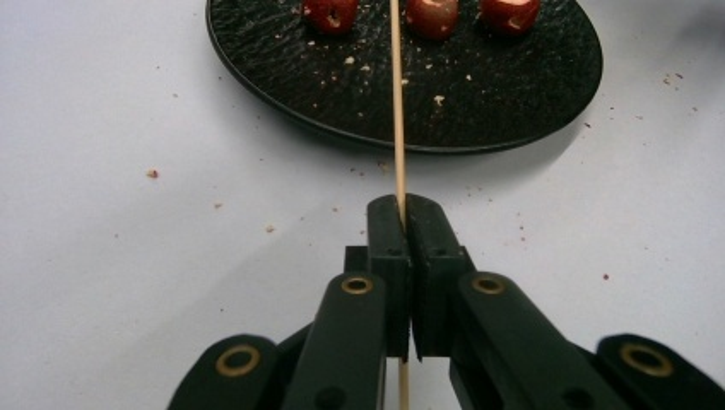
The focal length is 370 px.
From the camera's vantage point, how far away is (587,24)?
8.13 inches

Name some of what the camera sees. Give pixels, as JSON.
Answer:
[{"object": "thin wooden skewer", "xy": [397, 111]}]

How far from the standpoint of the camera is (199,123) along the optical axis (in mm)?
170

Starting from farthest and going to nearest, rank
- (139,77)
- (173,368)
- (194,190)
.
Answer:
(139,77) > (194,190) > (173,368)

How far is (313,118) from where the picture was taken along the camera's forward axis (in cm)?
14.7

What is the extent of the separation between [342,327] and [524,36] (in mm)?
213

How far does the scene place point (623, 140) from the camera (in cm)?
19.1

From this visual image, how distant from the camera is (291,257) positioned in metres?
0.140

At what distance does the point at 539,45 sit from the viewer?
0.676 ft

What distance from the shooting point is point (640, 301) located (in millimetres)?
143

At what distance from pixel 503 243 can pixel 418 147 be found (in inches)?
2.08

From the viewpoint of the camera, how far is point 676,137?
196mm

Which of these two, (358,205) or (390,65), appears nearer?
(358,205)

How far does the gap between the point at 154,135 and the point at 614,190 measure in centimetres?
21.2

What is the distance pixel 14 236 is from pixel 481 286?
0.534 ft

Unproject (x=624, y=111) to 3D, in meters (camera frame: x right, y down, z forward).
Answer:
(0.145, -0.052, 0.204)

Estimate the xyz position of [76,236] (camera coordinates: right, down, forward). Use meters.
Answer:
(-0.106, 0.012, 0.136)
